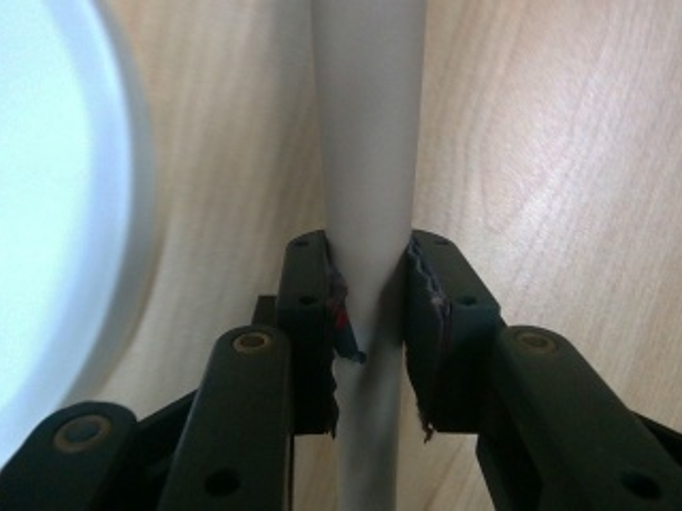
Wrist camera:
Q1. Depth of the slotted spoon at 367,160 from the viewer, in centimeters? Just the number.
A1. 8.1

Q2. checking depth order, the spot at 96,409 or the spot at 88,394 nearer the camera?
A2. spot at 96,409

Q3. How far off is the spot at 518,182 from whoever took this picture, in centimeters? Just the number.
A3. 13.0

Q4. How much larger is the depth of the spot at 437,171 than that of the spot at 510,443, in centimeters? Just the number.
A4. 6.3

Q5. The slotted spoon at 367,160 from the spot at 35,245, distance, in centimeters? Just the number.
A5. 10.5

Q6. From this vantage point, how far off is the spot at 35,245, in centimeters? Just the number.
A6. 12.9

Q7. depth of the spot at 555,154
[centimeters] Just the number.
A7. 12.9

